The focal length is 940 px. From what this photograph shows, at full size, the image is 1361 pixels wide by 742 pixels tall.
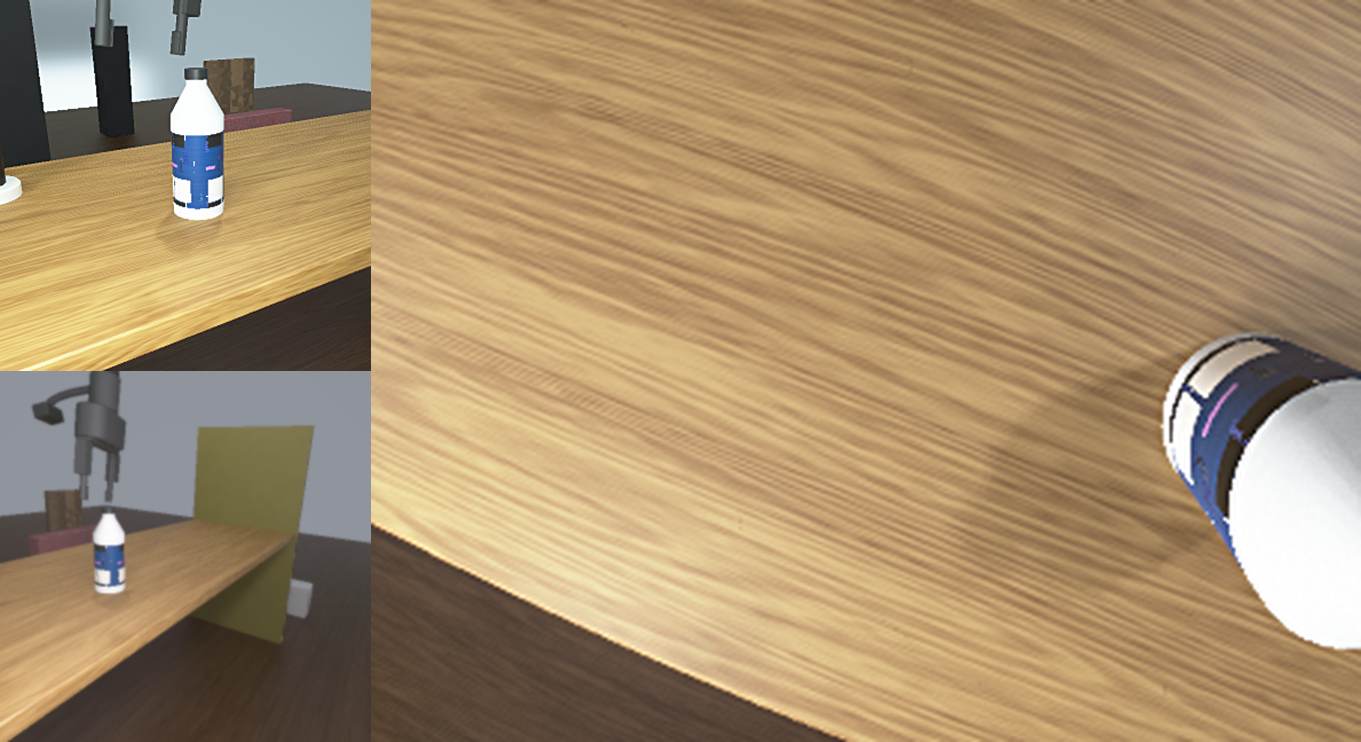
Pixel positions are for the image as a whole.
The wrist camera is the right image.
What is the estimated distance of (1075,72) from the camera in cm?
33.8

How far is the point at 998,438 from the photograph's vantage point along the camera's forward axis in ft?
1.189

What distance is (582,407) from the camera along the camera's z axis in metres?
0.386

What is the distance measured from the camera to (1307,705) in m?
0.358

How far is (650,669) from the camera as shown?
3.530 feet

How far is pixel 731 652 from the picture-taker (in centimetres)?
39.3

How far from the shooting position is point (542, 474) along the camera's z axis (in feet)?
1.289

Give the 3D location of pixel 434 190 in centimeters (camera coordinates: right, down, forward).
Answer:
(-18.8, -8.3, 38.1)

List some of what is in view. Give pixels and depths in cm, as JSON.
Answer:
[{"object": "bottle", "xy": [1347, 503], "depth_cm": 19.2}]

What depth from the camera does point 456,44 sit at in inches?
14.58
